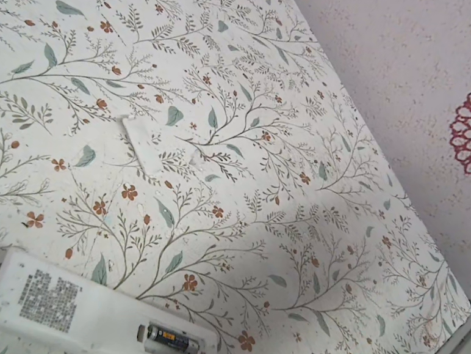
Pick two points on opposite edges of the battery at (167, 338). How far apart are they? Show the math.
Real size ≈ 4.6 cm
Endpoints: (146, 331), (199, 349)
Size in the image = sqrt((199 - 146)^2 + (349 - 331)^2) = 56 px
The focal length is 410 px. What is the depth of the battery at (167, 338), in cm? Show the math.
Depth = focal length * real size / size in the image = 410 * 4.6 / 56 = 33.7 cm
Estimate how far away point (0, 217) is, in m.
0.310
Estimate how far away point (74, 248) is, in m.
0.331
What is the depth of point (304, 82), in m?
0.689
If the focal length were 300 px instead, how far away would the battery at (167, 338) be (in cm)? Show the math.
Depth = focal length * real size / size in the image = 300 * 4.6 / 56 = 24.6 cm
